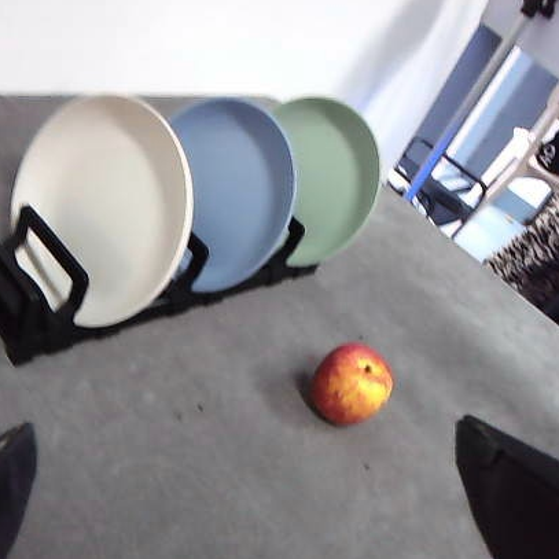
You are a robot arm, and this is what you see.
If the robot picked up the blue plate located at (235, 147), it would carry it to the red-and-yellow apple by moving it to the right in the frame.
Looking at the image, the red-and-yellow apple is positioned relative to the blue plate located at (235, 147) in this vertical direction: down.
